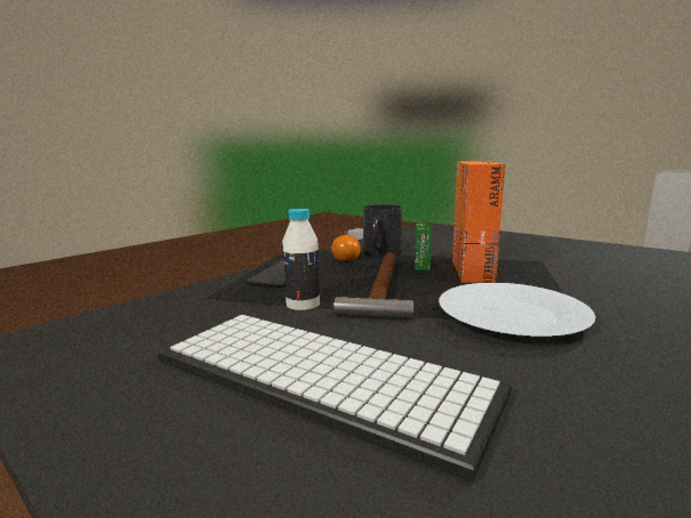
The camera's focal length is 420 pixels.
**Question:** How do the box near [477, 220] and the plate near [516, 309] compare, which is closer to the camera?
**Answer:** plate

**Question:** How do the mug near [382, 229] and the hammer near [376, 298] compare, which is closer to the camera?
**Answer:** hammer

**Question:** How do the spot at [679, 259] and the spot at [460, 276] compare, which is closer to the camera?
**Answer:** spot at [460, 276]

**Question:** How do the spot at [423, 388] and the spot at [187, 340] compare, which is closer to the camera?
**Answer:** spot at [423, 388]

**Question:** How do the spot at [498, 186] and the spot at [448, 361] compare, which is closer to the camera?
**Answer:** spot at [448, 361]

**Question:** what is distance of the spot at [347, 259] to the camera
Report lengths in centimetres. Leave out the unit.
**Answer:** 86.6

